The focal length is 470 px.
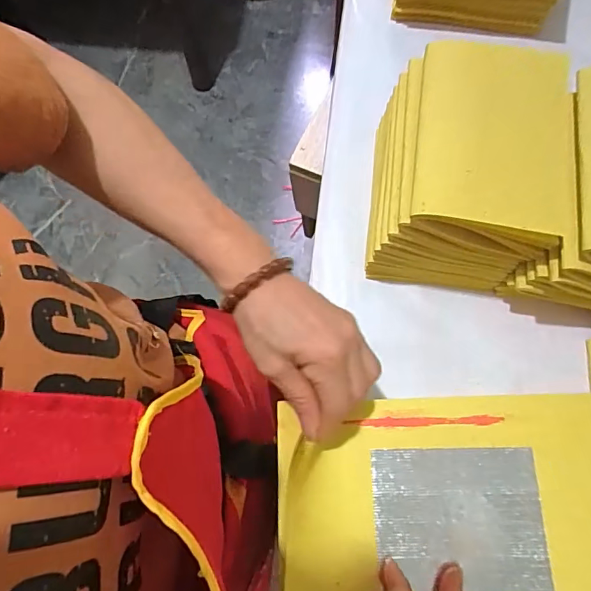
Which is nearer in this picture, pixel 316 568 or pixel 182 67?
pixel 316 568

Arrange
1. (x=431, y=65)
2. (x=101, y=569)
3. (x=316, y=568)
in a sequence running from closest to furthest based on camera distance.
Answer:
(x=101, y=569) → (x=316, y=568) → (x=431, y=65)

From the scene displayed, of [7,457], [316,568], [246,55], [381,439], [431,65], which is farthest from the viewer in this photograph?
[246,55]

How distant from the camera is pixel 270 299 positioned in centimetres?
28.8

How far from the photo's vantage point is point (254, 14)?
1.803 meters

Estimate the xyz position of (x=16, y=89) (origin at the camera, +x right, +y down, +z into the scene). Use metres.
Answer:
(-0.136, -0.100, 0.230)

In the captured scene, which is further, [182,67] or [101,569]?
[182,67]

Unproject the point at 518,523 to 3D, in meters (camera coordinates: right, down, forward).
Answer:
(0.148, 0.151, 0.313)

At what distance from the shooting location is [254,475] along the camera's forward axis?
33.9cm

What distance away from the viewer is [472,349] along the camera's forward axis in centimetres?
41.0

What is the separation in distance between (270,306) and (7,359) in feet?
0.542

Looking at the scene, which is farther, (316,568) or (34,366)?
(316,568)

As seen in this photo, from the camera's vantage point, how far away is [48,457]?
0.447 feet

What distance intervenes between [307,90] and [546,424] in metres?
1.538

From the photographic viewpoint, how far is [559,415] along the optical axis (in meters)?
0.330

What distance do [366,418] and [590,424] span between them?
152 mm

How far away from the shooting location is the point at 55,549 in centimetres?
13.6

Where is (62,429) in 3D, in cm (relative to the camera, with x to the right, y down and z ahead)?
(-6.9, 4.0, 14.0)

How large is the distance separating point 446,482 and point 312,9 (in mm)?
1873

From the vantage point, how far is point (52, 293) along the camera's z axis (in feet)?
0.519

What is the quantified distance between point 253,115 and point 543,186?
1466 mm

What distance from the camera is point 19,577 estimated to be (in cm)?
12.8

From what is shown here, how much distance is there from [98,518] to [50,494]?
0.066 ft
